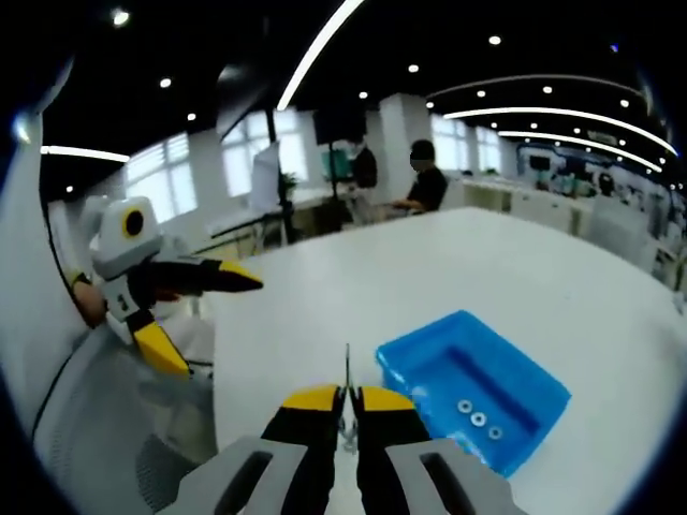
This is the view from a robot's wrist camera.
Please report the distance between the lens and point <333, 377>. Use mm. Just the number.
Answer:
247
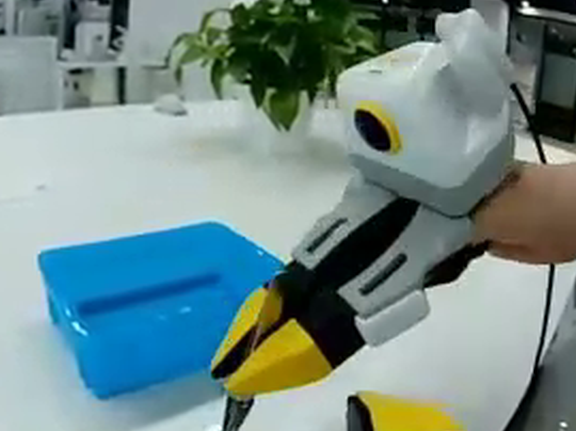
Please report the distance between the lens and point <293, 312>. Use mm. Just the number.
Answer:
219
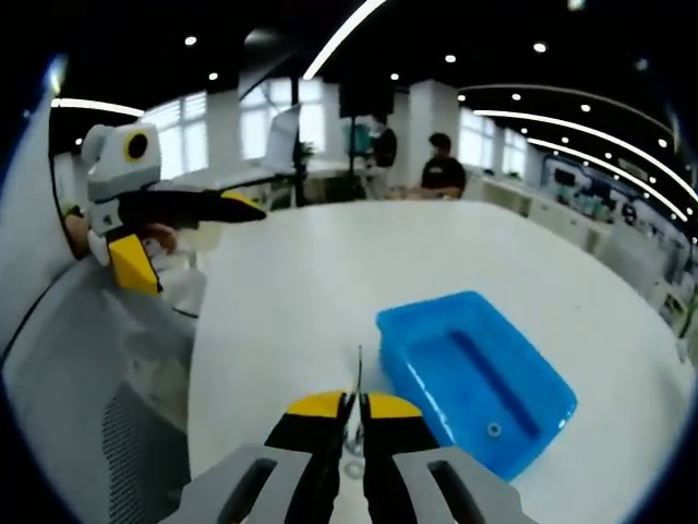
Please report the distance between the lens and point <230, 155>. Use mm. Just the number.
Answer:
3042
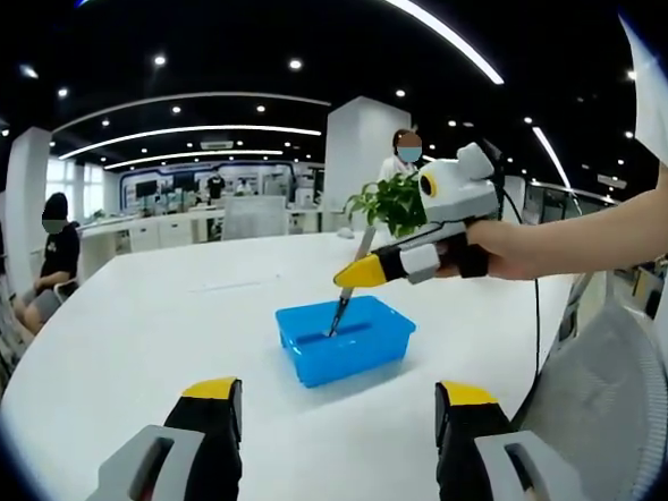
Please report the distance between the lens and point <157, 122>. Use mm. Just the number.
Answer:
3124
